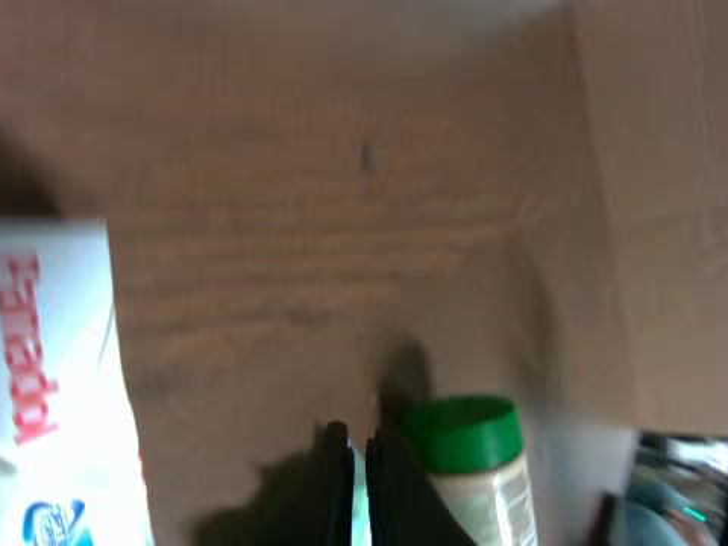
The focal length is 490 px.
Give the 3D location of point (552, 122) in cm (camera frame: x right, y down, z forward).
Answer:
(25.9, -20.8, 68.0)

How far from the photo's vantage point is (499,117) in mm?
509

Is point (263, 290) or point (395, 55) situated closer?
point (263, 290)

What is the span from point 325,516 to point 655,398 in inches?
41.22

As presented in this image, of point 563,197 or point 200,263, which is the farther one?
point 563,197

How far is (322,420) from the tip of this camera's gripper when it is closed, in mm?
154

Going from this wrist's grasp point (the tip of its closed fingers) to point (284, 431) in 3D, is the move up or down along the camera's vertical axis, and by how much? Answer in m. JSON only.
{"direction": "down", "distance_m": 0.038}

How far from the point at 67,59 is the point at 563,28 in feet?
2.806

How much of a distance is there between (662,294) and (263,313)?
34.89 inches

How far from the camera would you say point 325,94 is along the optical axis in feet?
0.906

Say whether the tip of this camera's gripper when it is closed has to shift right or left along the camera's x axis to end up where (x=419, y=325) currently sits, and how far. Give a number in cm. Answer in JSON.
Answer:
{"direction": "right", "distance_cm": 3.9}

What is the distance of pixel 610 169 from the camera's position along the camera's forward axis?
2.929 ft

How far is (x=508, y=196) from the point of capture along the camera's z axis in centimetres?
50.1

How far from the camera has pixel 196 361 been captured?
0.624 ft

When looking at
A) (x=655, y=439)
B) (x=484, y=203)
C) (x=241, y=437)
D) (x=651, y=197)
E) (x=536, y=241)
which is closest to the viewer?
(x=241, y=437)

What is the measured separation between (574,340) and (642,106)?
0.475 m

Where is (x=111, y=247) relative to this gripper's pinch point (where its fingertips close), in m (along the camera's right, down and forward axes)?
(-0.085, -0.043, 0.073)

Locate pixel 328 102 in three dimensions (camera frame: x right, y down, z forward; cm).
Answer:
(-2.0, -9.6, 27.8)

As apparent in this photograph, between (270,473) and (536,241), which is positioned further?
(536,241)

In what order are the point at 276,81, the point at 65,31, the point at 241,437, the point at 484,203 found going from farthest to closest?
the point at 484,203 → the point at 276,81 → the point at 241,437 → the point at 65,31

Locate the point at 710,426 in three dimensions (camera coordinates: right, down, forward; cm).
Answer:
(62.6, 27.8, 89.1)

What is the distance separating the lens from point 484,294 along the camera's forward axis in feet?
1.379

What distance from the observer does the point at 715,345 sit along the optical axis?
0.859m

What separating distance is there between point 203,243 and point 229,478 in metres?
0.095

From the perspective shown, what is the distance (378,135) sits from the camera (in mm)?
315

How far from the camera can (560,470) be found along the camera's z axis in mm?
531

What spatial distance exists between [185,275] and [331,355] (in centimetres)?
9.2
